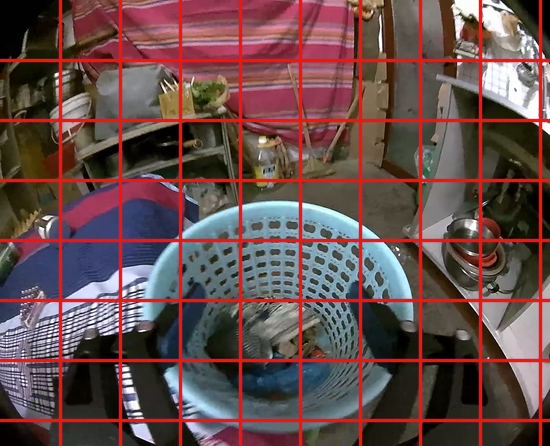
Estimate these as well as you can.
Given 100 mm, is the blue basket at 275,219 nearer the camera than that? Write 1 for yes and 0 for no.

0

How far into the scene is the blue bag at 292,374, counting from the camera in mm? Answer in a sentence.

The camera is 238 mm from the blue bag at 292,374.

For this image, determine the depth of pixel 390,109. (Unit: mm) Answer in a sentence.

I'd say 1210 mm.

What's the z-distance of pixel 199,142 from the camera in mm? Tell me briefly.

Roughly 786 mm from the viewpoint.

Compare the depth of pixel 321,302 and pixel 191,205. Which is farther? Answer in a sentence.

The more distant is pixel 191,205.

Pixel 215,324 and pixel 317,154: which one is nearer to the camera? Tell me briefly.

Going with pixel 215,324.

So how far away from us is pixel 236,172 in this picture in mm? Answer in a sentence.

It's 1280 mm away.

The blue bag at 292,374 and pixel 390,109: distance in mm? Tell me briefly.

About 1643 mm, straight-line.

